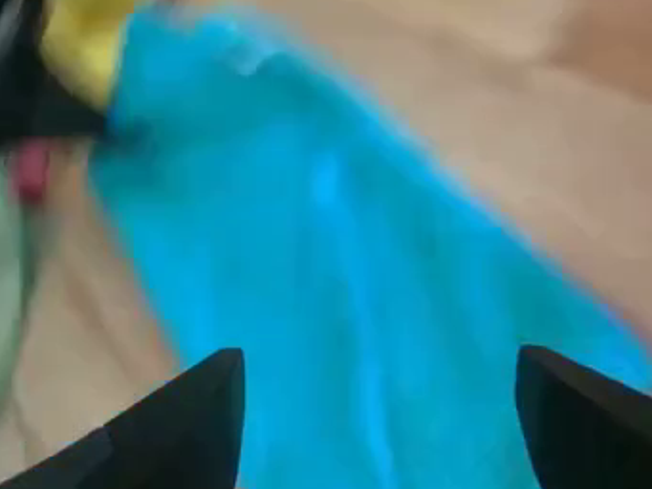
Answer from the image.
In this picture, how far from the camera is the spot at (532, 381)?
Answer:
It's roughly 3.8 inches from the lens.
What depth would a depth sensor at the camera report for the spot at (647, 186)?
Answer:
Looks like 7.4 inches.
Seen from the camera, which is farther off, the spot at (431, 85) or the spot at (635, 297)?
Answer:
It's the spot at (431, 85).
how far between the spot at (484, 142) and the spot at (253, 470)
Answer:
That's roughly 6.5 inches.
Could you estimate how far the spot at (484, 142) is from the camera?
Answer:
Its depth is about 9.0 inches.
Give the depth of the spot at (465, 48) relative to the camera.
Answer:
About 9.6 inches.
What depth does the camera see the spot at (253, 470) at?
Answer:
About 10.4 inches from the camera.
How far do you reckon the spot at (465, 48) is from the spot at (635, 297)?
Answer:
It's about 4.5 inches.
